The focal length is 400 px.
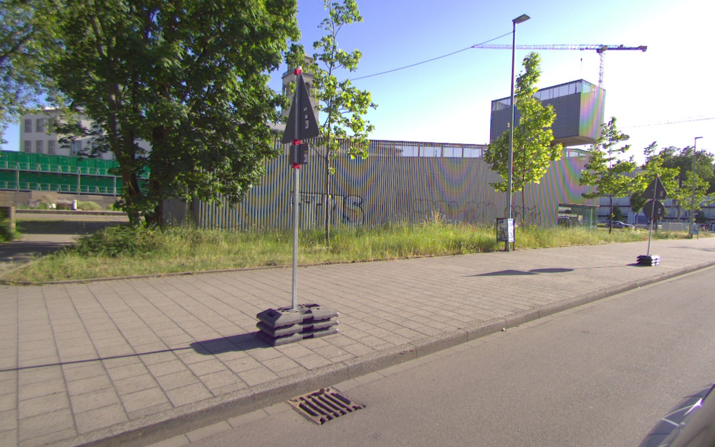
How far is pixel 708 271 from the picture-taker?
1285 centimetres

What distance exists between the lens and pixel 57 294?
6014 mm

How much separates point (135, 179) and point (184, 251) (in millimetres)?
3911

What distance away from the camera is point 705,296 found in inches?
327

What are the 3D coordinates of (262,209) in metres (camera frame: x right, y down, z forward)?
(-4.49, -0.65, 18.81)

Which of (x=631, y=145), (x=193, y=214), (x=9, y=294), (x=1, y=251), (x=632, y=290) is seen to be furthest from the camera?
(x=631, y=145)

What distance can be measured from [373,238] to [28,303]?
996cm

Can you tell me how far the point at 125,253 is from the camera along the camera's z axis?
383 inches

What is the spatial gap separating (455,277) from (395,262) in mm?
2269

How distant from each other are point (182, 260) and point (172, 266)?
86 centimetres

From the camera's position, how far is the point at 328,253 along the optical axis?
11628mm

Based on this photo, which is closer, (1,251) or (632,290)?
(632,290)

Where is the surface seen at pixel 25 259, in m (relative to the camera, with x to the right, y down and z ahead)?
(-7.42, 0.78, 8.86)

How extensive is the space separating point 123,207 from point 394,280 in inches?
310

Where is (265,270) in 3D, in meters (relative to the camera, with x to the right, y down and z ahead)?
(-2.06, 1.01, 8.95)

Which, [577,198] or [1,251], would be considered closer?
[1,251]

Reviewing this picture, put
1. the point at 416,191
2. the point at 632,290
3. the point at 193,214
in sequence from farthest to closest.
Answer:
1. the point at 416,191
2. the point at 193,214
3. the point at 632,290

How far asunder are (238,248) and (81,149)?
4.52m

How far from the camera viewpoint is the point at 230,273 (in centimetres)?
830

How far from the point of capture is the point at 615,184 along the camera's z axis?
2719 centimetres

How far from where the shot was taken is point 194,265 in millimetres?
8652

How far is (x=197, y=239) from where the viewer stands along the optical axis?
11.9 metres

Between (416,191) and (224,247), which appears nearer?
(224,247)
